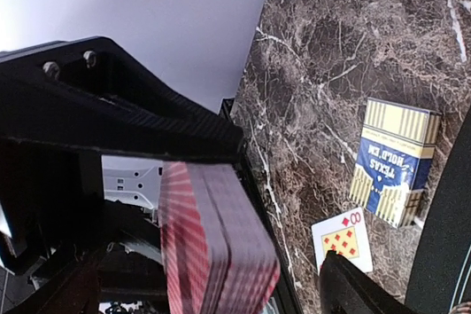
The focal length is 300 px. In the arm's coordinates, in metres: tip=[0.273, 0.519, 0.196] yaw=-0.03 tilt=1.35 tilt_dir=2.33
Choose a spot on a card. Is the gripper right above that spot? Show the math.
Card: pixel (342, 234)
Going straight down, the gripper lands at: (209, 274)
Gap right in the image ≈ -0.141 m, after correcting for the viewing angle (in raw pixels, the point is right of the landing spot)
Gap up in the image ≈ -0.005 m, after correcting for the viewing angle (in raw pixels, the point is above the landing spot)
Image right, in the arm's axes = (cos(yaw), sin(yaw)) = (cos(-0.03), sin(-0.03)) = (1.000, -0.030)
Image up, in the arm's axes = (-sin(yaw), cos(yaw)) = (0.030, 1.000)
Move = gap right × image right + gap up × image up = -0.141 × (1.000, -0.030) + (-0.005) × (0.030, 1.000) = (-0.141, -0.001) m
Target = tip + move = (0.273, 0.519) + (-0.141, -0.001) = (0.132, 0.518) m
Length of the move = √((-0.141)² + (-0.001)²) = 0.141 m
Lined up (within 0.02 m)? 0.141 ≥ 0.02, so no
